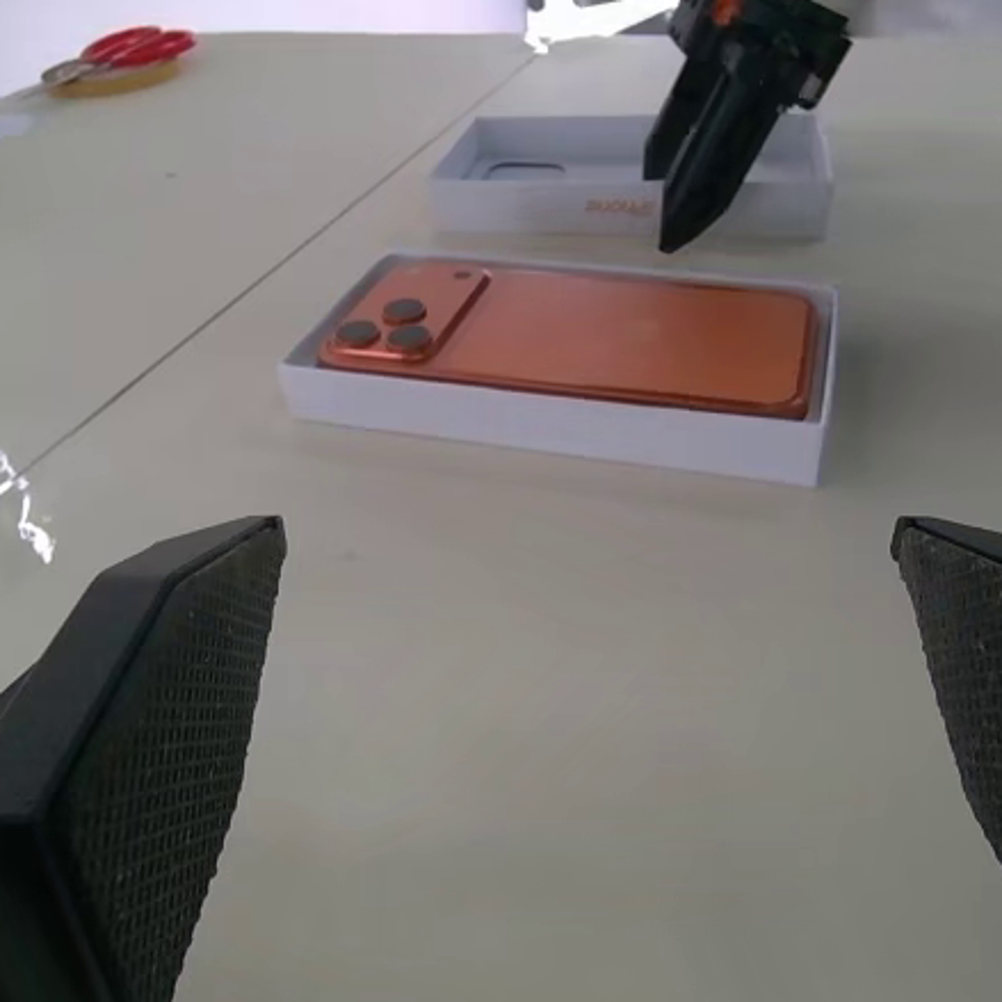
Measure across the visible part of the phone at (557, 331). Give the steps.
Physical size: about 15.8 cm
Edge pixels: (350, 310), (813, 357)
Size in the image = sqrt((813 - 350)^2 + (357 - 310)^2) = 465 px
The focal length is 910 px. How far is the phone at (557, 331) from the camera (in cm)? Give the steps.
Distance = focal length * physical size / size in the image = 910 * 15.8 / 465 = 30.9 cm
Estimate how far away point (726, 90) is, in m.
0.331
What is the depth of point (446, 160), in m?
0.440
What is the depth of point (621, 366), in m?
0.283
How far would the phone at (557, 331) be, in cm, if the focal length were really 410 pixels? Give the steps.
Distance = focal length * physical size / size in the image = 410 * 15.8 / 465 = 13.9 cm
